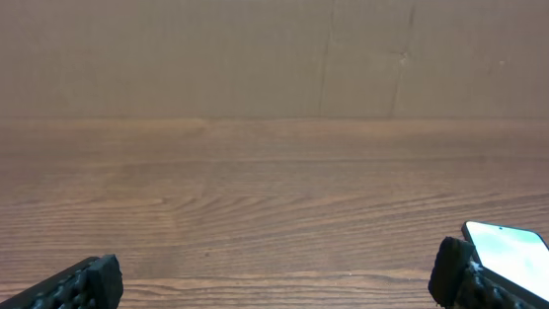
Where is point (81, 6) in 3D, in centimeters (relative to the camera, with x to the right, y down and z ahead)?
(-31.3, -24.0, 51.1)

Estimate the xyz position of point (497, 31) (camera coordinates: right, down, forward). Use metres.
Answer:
(0.399, -0.221, 0.586)

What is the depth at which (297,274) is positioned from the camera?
11.94 inches

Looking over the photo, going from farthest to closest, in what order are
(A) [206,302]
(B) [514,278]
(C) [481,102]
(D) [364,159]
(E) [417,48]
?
1. (C) [481,102]
2. (E) [417,48]
3. (D) [364,159]
4. (B) [514,278]
5. (A) [206,302]

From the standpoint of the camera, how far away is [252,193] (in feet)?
1.353

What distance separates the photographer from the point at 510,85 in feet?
2.090

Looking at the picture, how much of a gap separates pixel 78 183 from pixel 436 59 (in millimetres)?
628

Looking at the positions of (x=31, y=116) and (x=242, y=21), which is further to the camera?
(x=31, y=116)

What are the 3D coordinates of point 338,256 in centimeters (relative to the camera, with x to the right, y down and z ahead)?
(6.4, 10.3, 32.5)

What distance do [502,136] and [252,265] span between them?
0.537 metres

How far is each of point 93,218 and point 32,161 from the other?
19.3 cm

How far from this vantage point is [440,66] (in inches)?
23.93

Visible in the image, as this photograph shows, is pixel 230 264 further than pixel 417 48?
No

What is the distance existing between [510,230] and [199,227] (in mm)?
344

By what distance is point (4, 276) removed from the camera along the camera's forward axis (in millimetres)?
286

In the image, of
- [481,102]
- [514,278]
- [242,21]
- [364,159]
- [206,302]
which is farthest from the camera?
[481,102]

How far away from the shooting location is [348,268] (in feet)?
1.027

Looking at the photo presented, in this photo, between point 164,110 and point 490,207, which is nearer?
point 490,207

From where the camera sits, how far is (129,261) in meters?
0.309

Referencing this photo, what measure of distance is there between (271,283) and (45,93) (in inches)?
21.71

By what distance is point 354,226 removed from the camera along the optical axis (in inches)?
14.37

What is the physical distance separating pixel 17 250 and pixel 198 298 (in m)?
0.202

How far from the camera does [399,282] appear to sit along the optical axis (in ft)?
0.983
